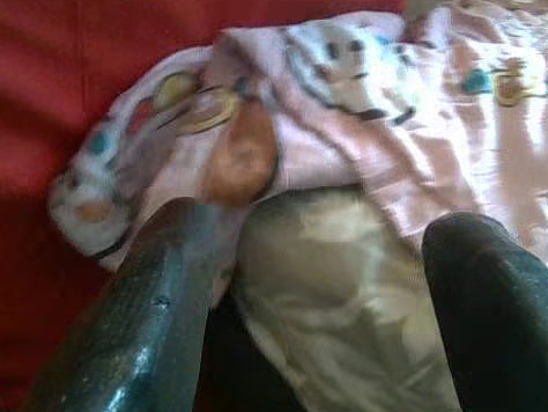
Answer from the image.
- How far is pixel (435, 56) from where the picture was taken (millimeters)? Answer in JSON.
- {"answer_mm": 594}
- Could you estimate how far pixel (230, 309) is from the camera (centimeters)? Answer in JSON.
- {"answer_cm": 58.1}
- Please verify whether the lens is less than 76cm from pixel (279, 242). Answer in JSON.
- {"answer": true}
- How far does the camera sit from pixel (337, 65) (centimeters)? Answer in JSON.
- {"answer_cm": 51.1}
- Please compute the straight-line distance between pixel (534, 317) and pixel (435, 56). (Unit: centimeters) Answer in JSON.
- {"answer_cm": 59.6}
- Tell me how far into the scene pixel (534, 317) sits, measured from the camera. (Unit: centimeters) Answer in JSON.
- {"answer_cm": 6.2}
